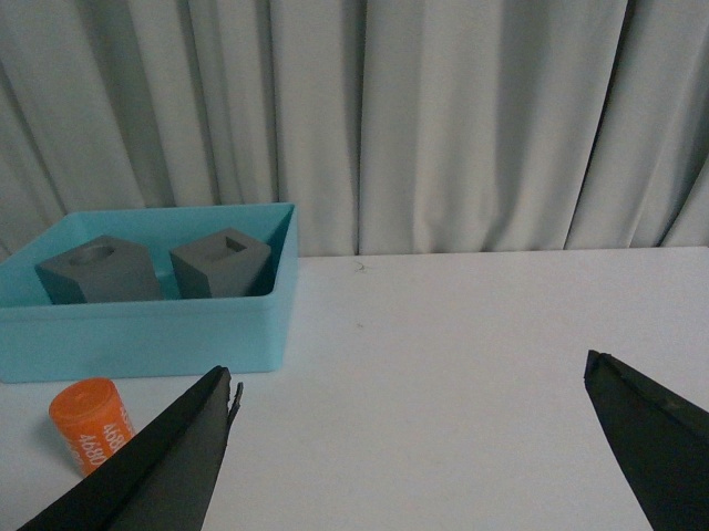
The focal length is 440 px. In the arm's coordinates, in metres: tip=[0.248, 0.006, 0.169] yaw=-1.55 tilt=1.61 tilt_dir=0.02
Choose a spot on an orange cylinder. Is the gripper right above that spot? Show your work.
Orange cylinder: pixel (90, 415)
Where the gripper would land: below the image
Error right in the image ≈ -0.212 m
Error up in the image ≈ 0.160 m
Image right, in the arm's axes = (cos(yaw), sin(yaw)) = (cos(-1.55), sin(-1.55)) = (0.021, -1.000)
Image up, in the arm's axes = (-sin(yaw), cos(yaw)) = (1.000, 0.021)
Move = error right × image right + error up × image up = -0.212 × (0.021, -1.000) + 0.160 × (1.000, 0.021) = (0.156, 0.215) m
Goal = tip + move = (0.248, 0.006) + (0.156, 0.215) = (0.404, 0.221) m
Length of the move = √(0.156² + 0.215²) = 0.266 m
Lined up (within 0.02 m)? 0.266 ≥ 0.02, so no
